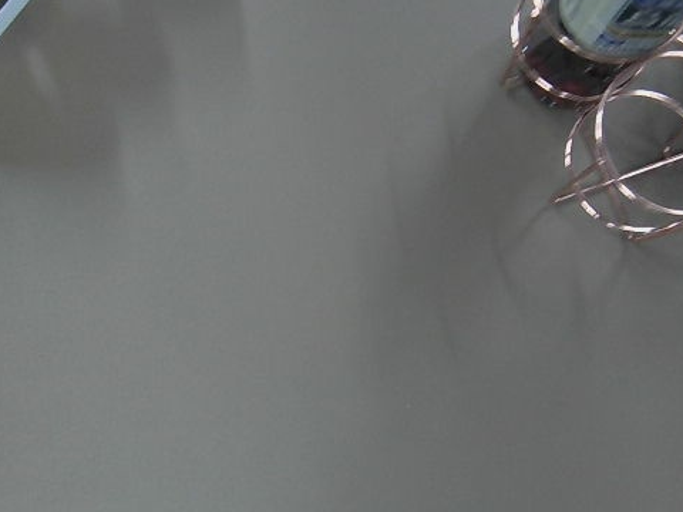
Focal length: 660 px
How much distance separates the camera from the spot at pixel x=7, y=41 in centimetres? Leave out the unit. 48.4
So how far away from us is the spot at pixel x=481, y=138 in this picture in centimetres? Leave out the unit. 45.7
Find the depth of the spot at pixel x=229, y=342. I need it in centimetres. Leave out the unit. 44.6
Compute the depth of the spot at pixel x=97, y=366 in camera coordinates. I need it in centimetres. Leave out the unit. 44.8
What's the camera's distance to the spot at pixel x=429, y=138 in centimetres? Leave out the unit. 45.9
